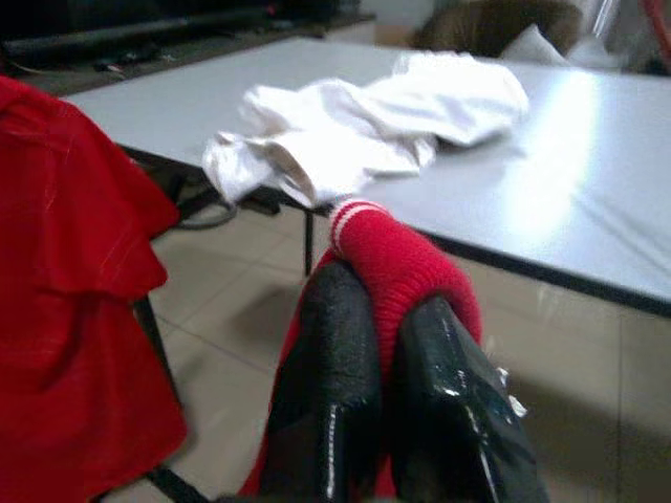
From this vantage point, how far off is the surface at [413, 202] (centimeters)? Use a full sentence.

The depth of the surface at [413, 202] is 34.2 cm.

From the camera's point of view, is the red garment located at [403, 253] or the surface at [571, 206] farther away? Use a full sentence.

Of the surface at [571, 206] and the red garment located at [403, 253], the one sitting further away is the surface at [571, 206].

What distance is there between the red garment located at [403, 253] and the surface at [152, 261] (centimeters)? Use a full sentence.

The red garment located at [403, 253] and the surface at [152, 261] sit about 45.6 cm from each other.

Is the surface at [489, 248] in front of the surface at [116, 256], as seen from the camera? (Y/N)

Y

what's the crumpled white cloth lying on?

it's lying on the table.

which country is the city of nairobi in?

nairobi is in kenya.

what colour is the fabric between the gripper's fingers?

it's red with white stripes near the edge.

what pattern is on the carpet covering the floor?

it's not carpet, the floor is tiled

